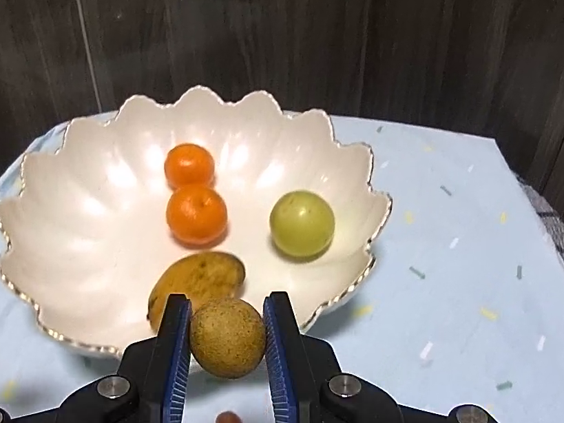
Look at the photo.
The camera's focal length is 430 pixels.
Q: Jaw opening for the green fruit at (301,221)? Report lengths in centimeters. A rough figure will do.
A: 5
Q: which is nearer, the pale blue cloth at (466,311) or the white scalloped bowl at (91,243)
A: pale blue cloth
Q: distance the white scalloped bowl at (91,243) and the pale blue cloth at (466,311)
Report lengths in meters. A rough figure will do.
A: 0.30
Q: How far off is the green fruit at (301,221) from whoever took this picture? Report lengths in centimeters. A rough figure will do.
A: 29
